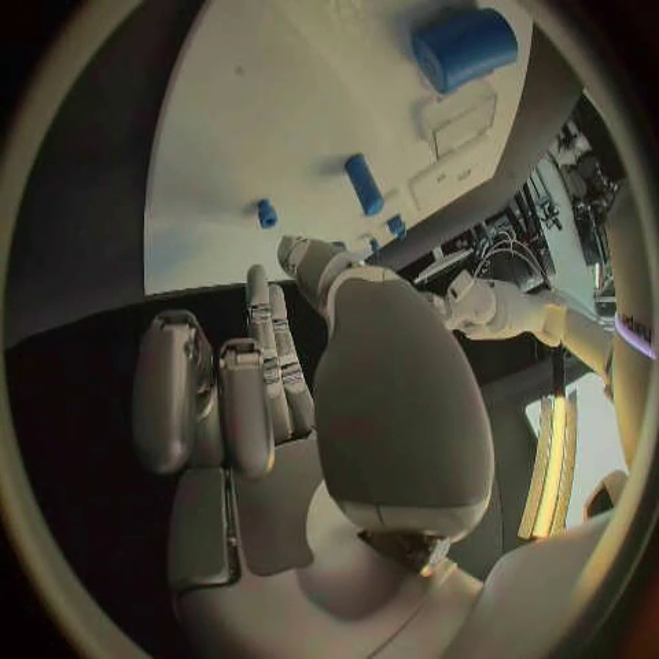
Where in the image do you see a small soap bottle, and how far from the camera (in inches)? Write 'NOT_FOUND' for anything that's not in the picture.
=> NOT_FOUND
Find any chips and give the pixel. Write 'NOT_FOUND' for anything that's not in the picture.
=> NOT_FOUND
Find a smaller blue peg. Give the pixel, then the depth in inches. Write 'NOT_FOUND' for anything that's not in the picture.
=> (x=363, y=183), 4.5 in
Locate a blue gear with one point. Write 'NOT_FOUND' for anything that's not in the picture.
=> NOT_FOUND
